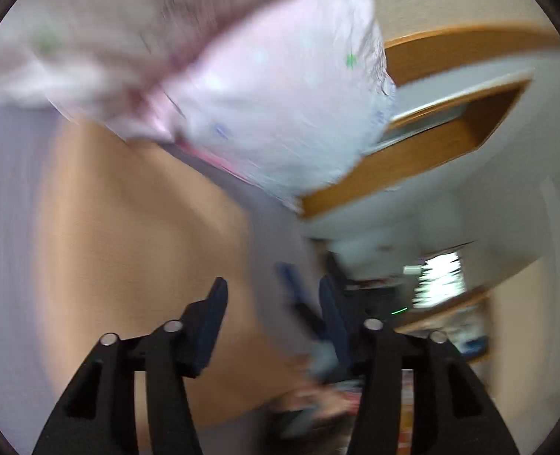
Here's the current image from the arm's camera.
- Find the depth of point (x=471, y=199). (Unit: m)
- 2.33 m.
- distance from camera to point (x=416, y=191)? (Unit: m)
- 1.85 m.
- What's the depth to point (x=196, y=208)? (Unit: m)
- 0.27 m.
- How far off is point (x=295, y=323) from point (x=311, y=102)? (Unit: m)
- 0.37 m.
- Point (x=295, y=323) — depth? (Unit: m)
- 0.41 m.
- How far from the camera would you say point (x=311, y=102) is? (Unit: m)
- 0.28 m.
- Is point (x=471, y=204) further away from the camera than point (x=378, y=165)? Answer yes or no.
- Yes.
